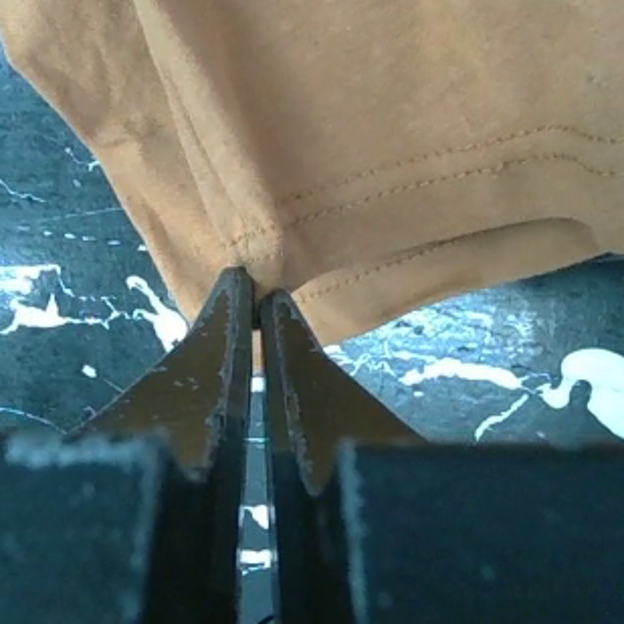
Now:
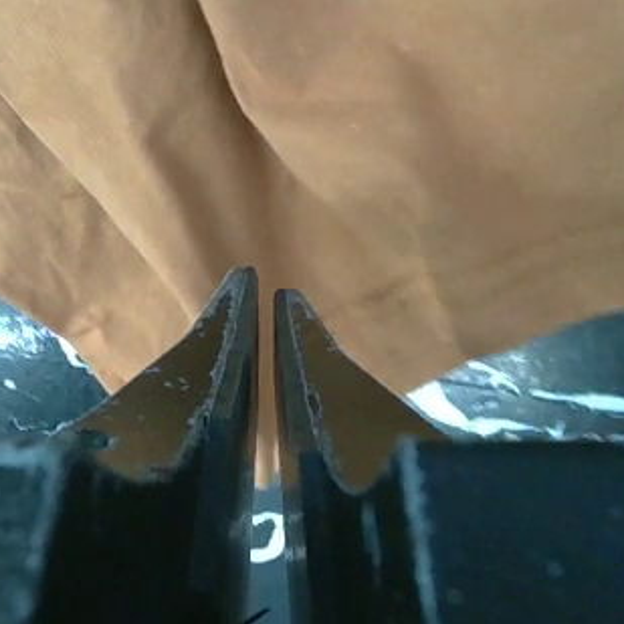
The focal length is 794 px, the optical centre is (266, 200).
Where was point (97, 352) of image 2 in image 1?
hidden
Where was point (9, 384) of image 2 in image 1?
[88, 372]
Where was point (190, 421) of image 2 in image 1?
on the gripper
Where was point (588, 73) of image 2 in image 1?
out of view
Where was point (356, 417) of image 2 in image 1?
on the gripper
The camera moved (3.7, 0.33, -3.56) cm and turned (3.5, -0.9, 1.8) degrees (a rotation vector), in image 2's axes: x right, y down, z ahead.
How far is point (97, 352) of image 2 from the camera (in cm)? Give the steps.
Same point in image 1: hidden, so can't triangulate
Depth ≈ 22.2 cm
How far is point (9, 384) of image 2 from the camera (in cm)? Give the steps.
Same point in image 1: (88, 372)
Lens distortion: small
Without the rotation = (88, 372) rotated by (-3.5, 0.9, -1.8) degrees = (105, 428)
Parallax in x = 105 − 9 = 96 px
Pixels from centre = 105 − 266 = -161 px
Depth = (focal length × move right − pixels from centre × move ahead) / parallax = (794 × 3.7 − (-161) × (-3.56)) / 96 = (2937.8 − 573.16) / 96 = 2364.64 / 96 = 24.6 cm
